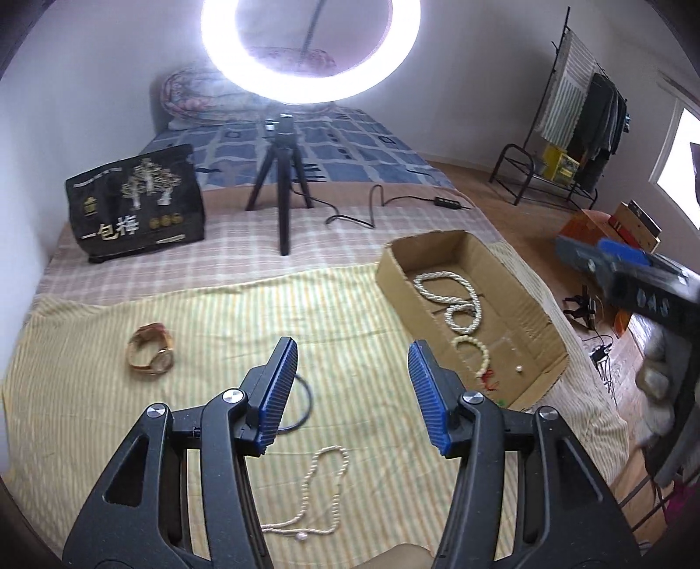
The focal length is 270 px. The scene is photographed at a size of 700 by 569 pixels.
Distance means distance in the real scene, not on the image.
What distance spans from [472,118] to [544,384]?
199.1cm

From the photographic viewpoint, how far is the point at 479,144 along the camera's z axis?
5.864 ft

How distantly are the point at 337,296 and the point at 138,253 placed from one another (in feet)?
1.070

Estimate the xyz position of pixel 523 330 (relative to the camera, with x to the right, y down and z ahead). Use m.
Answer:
(0.253, 0.079, 0.331)

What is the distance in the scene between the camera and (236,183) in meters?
0.530

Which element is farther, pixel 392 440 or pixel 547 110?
pixel 547 110

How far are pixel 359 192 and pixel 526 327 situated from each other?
0.412 m

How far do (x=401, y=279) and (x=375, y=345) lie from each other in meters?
0.081

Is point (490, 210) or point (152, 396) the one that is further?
point (490, 210)

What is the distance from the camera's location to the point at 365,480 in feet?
0.645

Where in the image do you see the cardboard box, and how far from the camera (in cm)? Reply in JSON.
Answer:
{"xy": [543, 322], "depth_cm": 30.5}

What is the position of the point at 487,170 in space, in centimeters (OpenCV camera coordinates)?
(117.9, -91.5, 198.5)

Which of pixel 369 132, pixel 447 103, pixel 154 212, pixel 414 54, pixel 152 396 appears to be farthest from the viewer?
pixel 447 103

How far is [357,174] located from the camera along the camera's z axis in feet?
2.154

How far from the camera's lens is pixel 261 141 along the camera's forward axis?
2.448 ft

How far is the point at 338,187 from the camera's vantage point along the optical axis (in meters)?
0.556

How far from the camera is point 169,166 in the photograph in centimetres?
29.3

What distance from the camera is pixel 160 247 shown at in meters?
0.343
